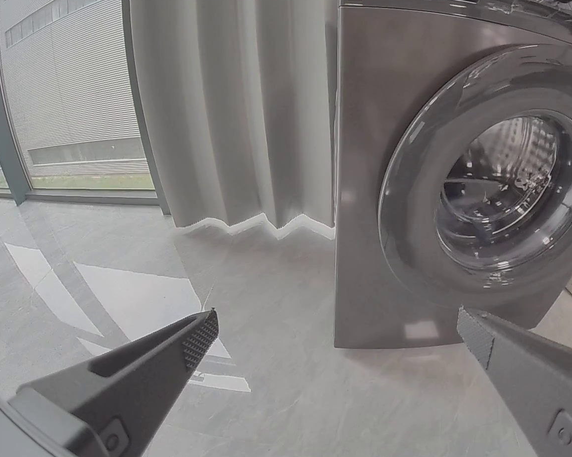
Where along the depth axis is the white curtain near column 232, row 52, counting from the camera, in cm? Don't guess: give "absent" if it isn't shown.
72.1 cm.
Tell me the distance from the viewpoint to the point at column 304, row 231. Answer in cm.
105.6 cm.
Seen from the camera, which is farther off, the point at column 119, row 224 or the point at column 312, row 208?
The point at column 119, row 224.
